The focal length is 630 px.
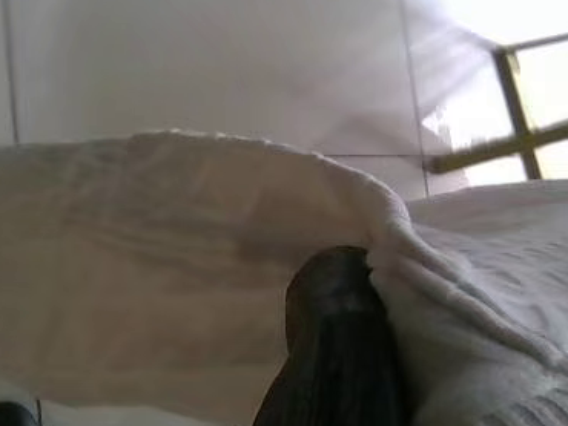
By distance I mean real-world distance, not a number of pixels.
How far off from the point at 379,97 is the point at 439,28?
0.577ft

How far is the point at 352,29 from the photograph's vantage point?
0.886 metres

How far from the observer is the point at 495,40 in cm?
101.0

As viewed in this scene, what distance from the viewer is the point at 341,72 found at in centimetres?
86.9

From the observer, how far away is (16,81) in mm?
666

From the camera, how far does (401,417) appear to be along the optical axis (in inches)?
2.52

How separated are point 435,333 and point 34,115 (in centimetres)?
67.0

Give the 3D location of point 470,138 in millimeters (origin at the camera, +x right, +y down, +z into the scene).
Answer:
(294, -116, 955)

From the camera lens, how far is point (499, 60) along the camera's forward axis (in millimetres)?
1010

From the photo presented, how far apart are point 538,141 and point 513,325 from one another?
2.804 ft

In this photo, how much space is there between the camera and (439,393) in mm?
66

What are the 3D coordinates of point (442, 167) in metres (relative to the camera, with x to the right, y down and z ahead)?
(0.244, -0.069, 0.936)

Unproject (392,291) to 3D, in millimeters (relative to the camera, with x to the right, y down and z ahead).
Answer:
(14, 11, 80)

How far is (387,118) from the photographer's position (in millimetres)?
892

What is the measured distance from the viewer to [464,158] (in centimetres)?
93.4
